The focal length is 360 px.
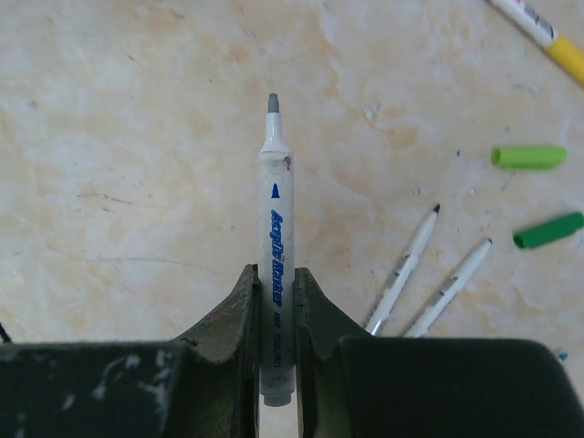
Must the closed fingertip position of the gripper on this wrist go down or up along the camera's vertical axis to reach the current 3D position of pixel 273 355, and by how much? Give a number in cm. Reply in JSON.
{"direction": "down", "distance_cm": 2.5}

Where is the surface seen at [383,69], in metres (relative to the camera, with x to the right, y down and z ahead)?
(0.057, -0.094, 0.219)

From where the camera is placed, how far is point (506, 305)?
0.236 meters

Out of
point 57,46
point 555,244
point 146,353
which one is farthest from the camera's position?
point 555,244

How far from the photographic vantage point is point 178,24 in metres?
0.211

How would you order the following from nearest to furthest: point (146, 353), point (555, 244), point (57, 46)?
point (146, 353)
point (57, 46)
point (555, 244)

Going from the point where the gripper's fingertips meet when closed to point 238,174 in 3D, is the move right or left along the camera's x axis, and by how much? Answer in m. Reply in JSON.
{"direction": "left", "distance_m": 0.029}

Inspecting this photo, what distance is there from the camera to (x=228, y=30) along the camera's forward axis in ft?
0.699

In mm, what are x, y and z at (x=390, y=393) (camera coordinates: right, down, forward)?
(9, 15, 32)

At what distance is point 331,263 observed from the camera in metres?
0.228

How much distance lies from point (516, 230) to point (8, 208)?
1.052 feet

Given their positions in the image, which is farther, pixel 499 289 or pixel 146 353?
pixel 499 289

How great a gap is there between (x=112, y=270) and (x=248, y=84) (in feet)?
0.467

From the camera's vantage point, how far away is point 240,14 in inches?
8.37

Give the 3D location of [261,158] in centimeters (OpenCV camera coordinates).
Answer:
(-1.0, -2.2, 12.1)

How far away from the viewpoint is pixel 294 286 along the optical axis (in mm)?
122

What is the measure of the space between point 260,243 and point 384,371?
0.093 metres

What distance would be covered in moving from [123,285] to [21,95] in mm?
128

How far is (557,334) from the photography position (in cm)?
23.9

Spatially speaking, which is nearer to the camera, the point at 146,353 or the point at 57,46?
the point at 146,353

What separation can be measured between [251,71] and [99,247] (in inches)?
5.63

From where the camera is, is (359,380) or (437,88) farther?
(437,88)

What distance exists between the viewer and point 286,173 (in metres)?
0.122

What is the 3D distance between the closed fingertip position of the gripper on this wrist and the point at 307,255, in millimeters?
79

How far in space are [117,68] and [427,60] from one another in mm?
189

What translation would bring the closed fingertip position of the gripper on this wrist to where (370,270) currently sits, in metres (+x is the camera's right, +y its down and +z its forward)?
(0.054, 0.011, 0.080)

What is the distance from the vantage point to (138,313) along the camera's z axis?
22.4 centimetres
